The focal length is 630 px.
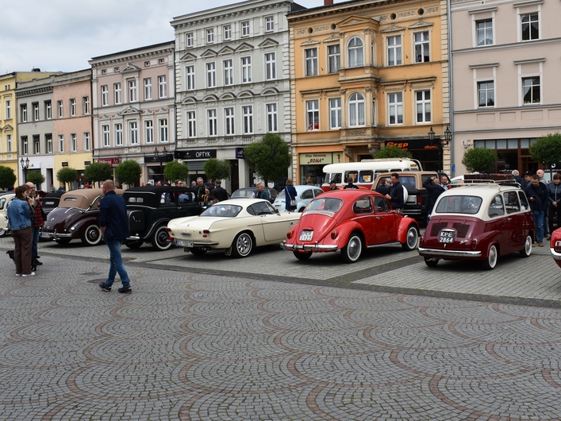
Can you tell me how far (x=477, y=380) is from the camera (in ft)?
19.2

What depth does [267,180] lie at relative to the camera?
38413 mm

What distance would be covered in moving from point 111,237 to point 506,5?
91.7 feet

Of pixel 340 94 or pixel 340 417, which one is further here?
pixel 340 94

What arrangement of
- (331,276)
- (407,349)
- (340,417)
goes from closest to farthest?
1. (340,417)
2. (407,349)
3. (331,276)

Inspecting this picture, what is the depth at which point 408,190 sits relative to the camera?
21.3 metres

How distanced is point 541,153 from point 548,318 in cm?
2231

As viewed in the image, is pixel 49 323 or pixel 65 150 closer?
pixel 49 323

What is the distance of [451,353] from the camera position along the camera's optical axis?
678 cm

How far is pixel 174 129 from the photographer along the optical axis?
4781 cm

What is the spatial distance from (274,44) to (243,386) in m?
37.6

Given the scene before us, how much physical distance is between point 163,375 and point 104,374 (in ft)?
1.97

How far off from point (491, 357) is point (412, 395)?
1.49 m

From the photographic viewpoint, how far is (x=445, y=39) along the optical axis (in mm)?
34117

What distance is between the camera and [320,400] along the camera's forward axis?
18.0 ft

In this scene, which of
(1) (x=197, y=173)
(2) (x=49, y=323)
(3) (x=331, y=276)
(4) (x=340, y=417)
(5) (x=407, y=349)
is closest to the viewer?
(4) (x=340, y=417)

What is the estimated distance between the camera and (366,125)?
36.3 m

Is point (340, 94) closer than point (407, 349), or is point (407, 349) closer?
point (407, 349)

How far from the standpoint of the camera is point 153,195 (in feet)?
59.0

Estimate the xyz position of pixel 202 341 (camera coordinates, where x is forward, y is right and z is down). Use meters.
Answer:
(7.55, -0.92, 1.56)

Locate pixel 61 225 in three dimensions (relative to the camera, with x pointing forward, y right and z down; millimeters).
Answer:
(19128, -6574, 460)

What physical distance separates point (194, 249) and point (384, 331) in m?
9.42

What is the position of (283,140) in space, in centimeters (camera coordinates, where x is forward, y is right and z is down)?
(3982, 21, -446)
